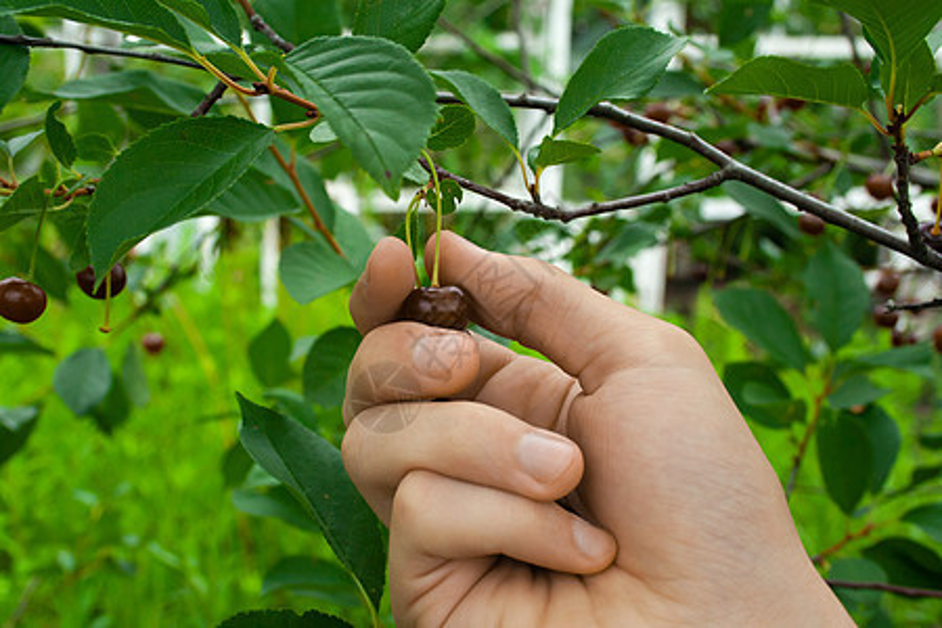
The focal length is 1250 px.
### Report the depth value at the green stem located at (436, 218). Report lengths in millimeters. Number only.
302

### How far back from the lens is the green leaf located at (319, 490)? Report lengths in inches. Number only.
13

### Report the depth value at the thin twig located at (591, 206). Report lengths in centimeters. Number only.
30

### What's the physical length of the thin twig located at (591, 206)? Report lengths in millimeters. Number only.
71

